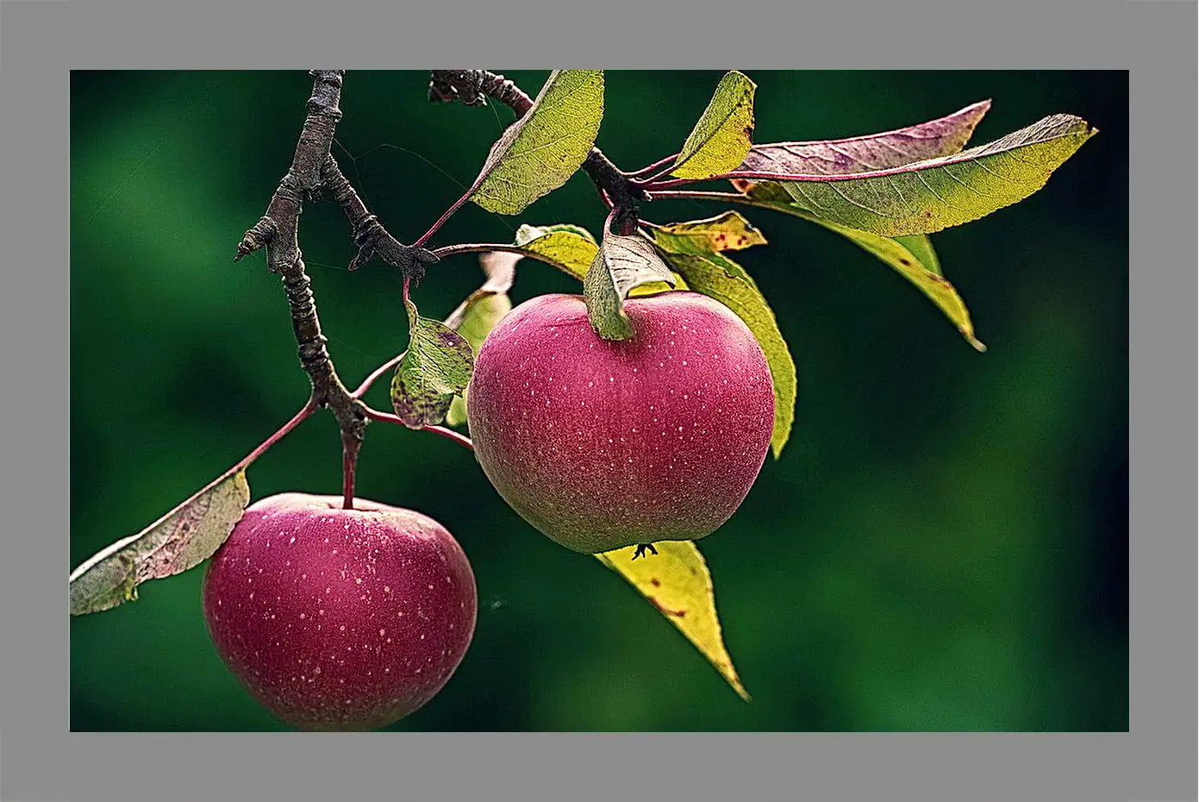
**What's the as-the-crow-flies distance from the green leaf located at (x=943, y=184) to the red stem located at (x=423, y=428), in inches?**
5.6 inches

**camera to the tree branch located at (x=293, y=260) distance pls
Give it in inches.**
18.3 inches

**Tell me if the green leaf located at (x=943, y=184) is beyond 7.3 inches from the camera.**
yes

